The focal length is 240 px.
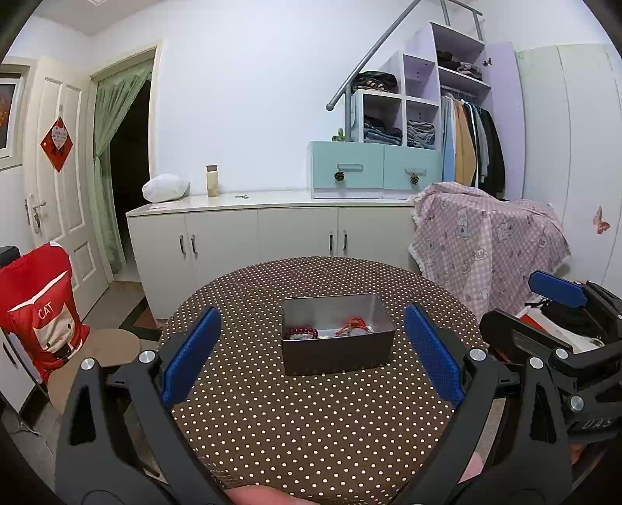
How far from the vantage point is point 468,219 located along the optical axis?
0.81 metres

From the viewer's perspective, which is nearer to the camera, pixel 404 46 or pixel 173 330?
pixel 173 330

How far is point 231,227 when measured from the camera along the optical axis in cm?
109.3

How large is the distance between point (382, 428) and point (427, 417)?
57mm

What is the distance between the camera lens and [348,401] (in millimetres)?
235

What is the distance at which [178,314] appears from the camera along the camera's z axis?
38.2 centimetres

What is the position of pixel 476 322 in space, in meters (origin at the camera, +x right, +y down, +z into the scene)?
(0.297, 0.149, 0.342)

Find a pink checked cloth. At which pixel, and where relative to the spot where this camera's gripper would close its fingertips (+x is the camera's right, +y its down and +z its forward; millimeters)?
[490, 249], offset (653, -1, 574)

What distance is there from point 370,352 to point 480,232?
2.454 feet

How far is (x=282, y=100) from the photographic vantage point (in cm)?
131.5

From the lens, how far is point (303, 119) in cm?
136.6

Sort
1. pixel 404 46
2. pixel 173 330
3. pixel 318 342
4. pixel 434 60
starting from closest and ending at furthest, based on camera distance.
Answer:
1. pixel 318 342
2. pixel 173 330
3. pixel 434 60
4. pixel 404 46

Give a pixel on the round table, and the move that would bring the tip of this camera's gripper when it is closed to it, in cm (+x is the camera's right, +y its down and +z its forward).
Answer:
(311,427), offset (-0.1, 16.8, 7.0)

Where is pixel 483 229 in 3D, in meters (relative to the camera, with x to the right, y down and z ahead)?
(0.631, -0.039, 0.720)

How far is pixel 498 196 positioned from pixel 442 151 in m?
0.48

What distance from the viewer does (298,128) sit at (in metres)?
1.38

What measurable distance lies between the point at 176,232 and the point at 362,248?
94.0cm

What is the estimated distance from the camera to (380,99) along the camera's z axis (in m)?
1.11

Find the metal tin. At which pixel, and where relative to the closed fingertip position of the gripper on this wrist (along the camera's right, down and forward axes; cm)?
(337, 352), offset (3.0, 10.0, 13.5)

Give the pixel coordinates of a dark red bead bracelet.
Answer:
(301,331)

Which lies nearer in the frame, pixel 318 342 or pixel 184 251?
pixel 318 342
